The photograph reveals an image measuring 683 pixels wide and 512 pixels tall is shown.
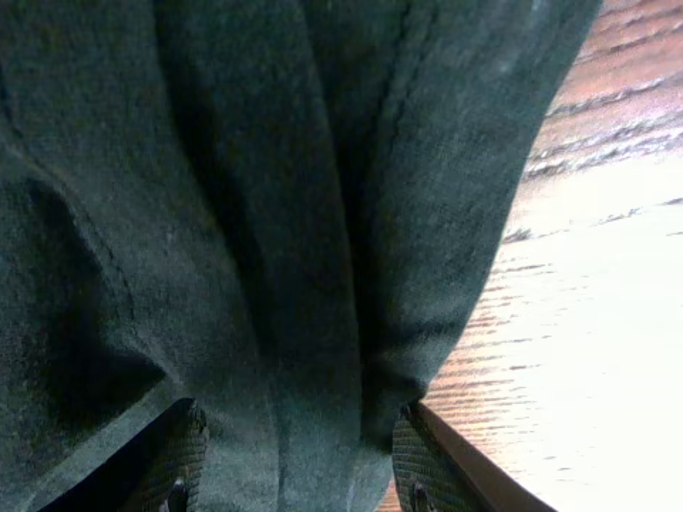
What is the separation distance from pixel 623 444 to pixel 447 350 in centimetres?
4.2

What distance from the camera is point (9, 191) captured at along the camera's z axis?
0.062 metres

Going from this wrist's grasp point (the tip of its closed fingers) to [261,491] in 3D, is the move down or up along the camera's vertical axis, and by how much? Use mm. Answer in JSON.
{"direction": "down", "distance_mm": 18}

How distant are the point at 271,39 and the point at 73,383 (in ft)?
0.221

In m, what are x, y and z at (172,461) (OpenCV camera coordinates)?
(-0.028, 0.034, 0.073)

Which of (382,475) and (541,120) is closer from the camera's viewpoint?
(541,120)

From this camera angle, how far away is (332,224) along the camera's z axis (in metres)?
0.069

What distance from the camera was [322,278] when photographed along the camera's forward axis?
0.073 m

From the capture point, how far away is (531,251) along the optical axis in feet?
0.257

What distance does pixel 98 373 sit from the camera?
0.080 metres

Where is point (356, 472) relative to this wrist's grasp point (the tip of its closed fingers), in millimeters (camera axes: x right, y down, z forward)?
(12, 11, 2)

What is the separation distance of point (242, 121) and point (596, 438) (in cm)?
9.0

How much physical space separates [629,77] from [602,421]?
0.207 ft

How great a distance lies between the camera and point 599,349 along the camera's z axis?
3.38 inches

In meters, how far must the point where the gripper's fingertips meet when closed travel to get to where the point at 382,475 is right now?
0.023

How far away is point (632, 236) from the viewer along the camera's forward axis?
7.6 cm

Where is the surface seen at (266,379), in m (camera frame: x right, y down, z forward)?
(-0.013, 0.022, 0.081)

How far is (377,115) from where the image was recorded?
6.3cm

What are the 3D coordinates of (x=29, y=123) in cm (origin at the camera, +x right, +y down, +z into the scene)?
(-4.0, -1.7, 5.6)

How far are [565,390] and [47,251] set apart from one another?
0.308 ft

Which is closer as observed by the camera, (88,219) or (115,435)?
(88,219)

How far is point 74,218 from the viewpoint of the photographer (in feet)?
0.216

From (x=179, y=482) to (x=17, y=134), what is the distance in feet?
0.204

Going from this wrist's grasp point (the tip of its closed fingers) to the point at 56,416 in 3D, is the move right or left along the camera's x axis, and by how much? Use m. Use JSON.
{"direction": "left", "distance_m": 0.042}

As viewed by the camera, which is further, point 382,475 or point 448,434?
point 382,475
